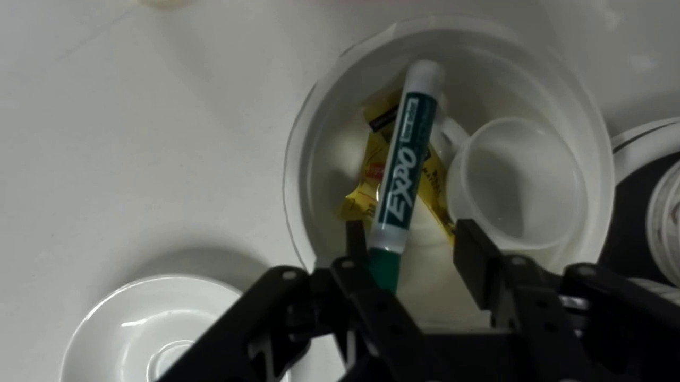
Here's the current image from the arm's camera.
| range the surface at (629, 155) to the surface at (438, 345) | 19 cm |
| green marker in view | true |
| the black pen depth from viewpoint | black pen not found |
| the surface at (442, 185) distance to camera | 20 cm |
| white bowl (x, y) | (296, 159) |
